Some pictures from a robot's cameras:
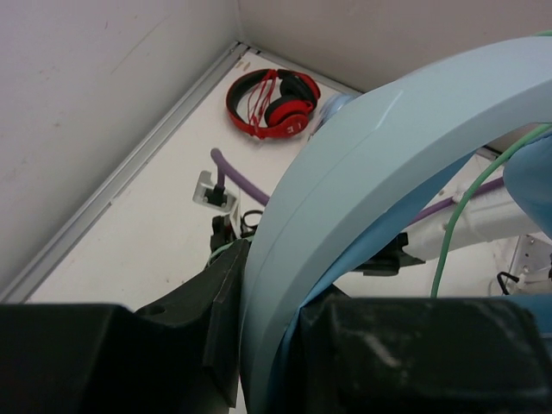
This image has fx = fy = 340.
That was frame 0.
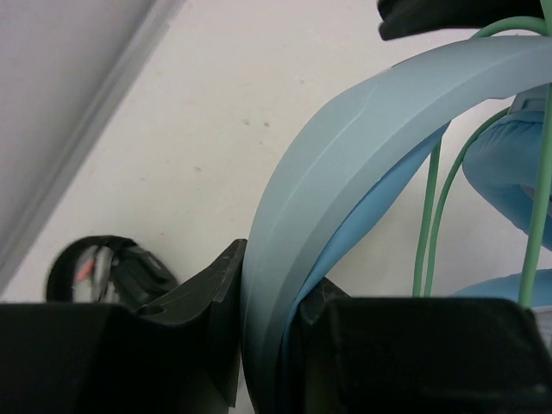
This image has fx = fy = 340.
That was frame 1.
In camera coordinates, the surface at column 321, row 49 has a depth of 42 cm.
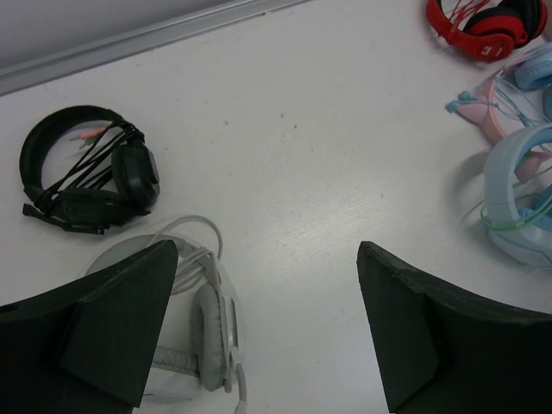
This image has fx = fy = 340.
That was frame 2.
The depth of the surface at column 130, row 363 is 10 cm.
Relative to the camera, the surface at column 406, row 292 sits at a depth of 9 cm.
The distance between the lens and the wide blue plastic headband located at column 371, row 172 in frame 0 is 7 cm.
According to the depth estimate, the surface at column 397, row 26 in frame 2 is 60 cm from the camera.
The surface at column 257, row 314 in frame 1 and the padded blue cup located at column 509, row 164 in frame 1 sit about 11 cm from each other.
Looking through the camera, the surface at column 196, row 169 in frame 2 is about 49 cm away.
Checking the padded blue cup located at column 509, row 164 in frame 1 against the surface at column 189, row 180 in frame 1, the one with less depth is the padded blue cup located at column 509, row 164 in frame 1.
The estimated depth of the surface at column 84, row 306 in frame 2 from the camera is 8 cm.
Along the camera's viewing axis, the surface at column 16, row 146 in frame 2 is 47 cm out.
